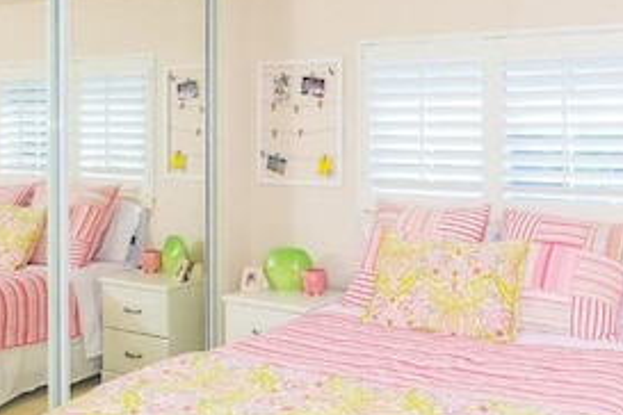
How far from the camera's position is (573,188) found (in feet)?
10.2

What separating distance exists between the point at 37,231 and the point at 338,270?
151cm

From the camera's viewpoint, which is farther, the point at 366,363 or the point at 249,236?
the point at 249,236

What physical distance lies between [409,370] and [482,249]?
67 centimetres

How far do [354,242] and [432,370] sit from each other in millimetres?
1560

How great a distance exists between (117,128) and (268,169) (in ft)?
3.26

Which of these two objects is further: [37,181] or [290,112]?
[290,112]

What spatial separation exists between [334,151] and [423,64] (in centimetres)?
69

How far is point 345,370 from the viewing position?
2.33 metres

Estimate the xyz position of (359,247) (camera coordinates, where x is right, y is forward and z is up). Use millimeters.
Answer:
(270, 3799, -202)

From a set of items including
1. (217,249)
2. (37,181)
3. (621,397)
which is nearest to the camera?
(621,397)

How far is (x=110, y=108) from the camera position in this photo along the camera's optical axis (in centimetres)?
326

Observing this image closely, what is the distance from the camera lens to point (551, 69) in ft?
10.2

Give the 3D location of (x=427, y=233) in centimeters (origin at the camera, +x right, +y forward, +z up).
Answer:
(53, 316, -11)

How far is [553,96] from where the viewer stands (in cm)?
312

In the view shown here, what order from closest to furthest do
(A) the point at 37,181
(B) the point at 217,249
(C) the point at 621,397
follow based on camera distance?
(C) the point at 621,397
(A) the point at 37,181
(B) the point at 217,249

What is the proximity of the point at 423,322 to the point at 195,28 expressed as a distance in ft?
6.56

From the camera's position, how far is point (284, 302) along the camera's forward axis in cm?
352

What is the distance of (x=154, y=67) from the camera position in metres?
3.49

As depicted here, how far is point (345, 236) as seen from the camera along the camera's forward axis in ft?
12.6

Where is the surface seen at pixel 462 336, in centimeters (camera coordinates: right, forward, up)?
(56, 262, -47)

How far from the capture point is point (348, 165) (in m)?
3.79

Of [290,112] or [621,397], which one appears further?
[290,112]
